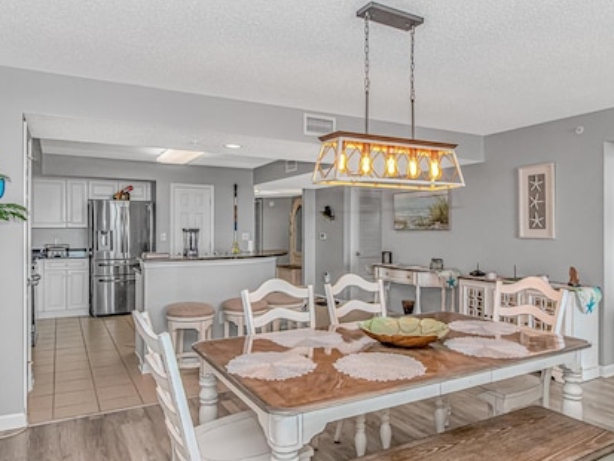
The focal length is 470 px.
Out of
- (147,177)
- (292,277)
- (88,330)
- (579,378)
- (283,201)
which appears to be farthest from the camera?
(283,201)

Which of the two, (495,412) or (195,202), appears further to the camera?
(195,202)

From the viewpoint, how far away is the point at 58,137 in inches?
151

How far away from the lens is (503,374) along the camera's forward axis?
2.17m

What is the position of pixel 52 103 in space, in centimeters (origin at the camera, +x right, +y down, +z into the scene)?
(-174, -87, 318)

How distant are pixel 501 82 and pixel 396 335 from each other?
220 centimetres

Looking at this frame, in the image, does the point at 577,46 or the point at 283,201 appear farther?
the point at 283,201

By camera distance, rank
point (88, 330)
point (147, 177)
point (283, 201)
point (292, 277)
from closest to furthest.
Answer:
point (88, 330), point (147, 177), point (292, 277), point (283, 201)

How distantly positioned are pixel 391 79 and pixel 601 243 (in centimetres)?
255

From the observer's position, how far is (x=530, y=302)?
4.31 m

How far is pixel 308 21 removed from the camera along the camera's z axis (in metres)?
2.43

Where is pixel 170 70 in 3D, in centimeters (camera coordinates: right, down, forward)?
(-93, -109, 317)

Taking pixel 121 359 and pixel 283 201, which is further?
pixel 283 201

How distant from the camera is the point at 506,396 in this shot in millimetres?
2510

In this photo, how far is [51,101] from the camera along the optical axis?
3.18 meters

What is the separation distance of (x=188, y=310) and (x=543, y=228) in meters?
3.56

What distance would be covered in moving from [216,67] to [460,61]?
1592 mm

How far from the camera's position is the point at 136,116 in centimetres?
347

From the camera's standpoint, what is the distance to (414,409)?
11.5 ft

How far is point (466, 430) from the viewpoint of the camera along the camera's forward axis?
6.78ft

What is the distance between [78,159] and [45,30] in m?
4.74

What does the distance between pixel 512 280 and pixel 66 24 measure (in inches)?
177

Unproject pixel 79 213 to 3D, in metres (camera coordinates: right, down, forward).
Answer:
(-3.47, -0.26, 7.15)
